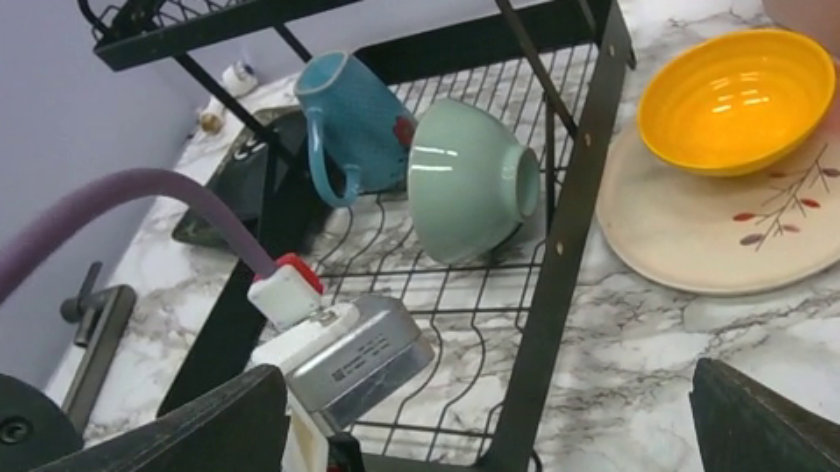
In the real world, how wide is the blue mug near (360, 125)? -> 93mm.
